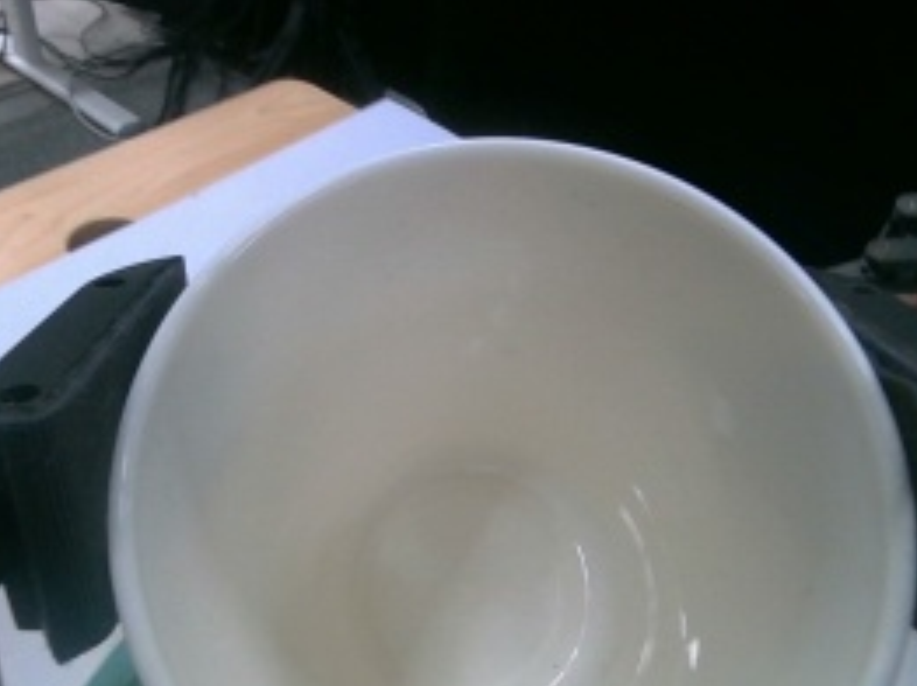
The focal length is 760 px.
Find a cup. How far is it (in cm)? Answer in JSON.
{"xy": [505, 484], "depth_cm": 12.1}
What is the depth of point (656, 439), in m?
0.103
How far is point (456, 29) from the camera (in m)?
1.320
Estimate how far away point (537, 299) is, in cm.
10.3
